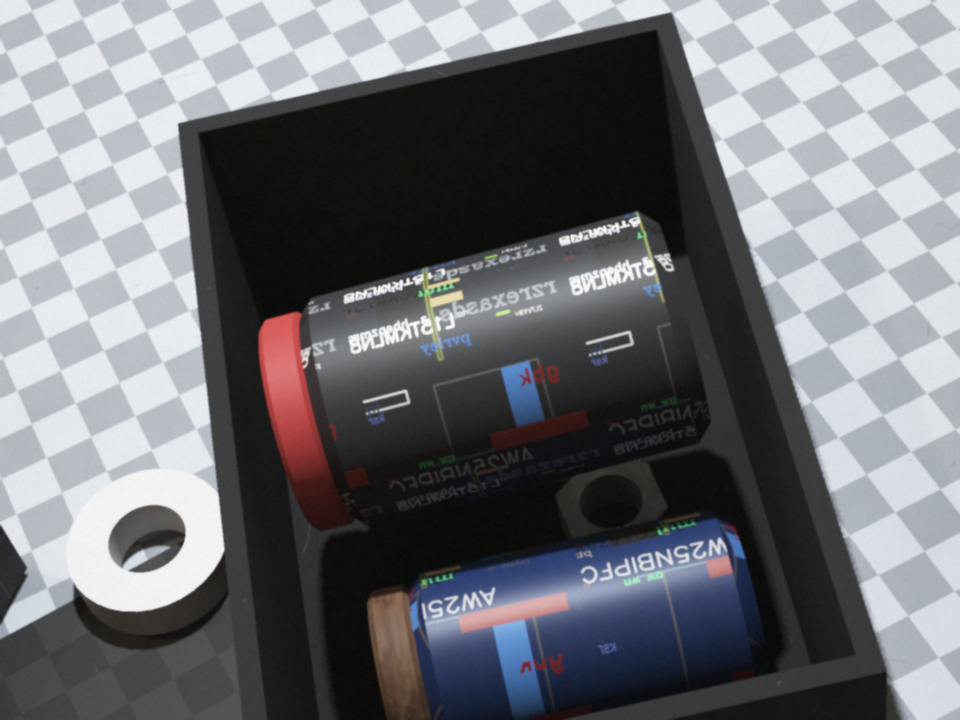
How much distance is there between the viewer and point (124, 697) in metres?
0.818

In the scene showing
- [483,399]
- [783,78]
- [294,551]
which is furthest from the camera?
[783,78]

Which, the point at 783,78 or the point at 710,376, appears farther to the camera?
the point at 783,78

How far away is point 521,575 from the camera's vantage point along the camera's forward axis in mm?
738

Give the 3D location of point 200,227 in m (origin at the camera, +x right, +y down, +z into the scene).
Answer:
(-0.106, -0.050, 0.797)

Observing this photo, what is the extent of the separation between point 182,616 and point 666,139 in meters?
0.278

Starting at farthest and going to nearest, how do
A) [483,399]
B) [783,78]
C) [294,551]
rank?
[783,78], [294,551], [483,399]

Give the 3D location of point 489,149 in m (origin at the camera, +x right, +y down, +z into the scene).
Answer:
(0.004, -0.086, 0.862)

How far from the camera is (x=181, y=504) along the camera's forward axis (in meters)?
0.846

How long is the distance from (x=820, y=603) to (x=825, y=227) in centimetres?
24.6

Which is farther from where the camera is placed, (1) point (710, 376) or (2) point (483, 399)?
(1) point (710, 376)

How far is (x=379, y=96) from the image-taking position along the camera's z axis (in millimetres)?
828

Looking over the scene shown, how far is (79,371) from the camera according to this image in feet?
3.027

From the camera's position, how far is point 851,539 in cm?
81.7

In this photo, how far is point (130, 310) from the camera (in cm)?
93.9

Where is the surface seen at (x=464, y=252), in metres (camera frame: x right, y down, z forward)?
(-0.007, -0.046, 0.910)

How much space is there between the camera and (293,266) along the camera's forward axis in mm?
898

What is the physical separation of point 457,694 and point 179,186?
0.349 metres

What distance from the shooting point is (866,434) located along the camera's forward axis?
0.844 meters

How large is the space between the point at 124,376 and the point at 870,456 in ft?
1.056

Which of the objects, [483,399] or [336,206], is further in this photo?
[336,206]

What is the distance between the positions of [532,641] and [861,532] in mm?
164

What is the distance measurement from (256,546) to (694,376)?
163 millimetres
